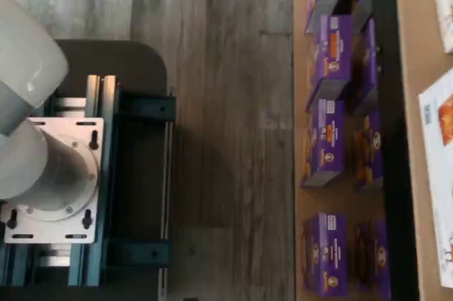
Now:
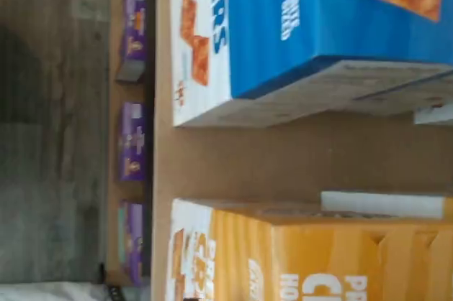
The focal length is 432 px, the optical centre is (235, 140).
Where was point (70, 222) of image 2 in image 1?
out of view
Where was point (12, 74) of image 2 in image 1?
[209, 182]
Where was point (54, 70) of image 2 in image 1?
[244, 176]
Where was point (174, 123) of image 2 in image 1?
[442, 283]
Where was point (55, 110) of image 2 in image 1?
[245, 215]
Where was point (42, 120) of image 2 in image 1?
[234, 224]
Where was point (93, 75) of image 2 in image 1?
[278, 179]
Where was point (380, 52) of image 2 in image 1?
out of view
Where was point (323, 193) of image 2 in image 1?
out of view
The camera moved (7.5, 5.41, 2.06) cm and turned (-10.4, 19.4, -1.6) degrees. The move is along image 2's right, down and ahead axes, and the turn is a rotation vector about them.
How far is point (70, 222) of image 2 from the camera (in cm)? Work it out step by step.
In image 1: out of view, so can't triangulate
Estimated depth: about 96.3 cm
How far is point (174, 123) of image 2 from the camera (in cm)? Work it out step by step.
In image 1: (442, 283)
Lens distortion: small
With the camera's turn undone = (442, 283) rotated by (10.4, -19.4, 1.6) degrees = (275, 194)
Shift in x = 275 - 174 = 101 px
Pixels from centre = 275 - 235 = 40 px
Depth = (focal length * move right - pixels from centre * move ahead) / shift = (432 * 7.5 - 40 * 2.06) / 101 = (3240 - 82.4) / 101 = 3157.6 / 101 = 31.3 cm
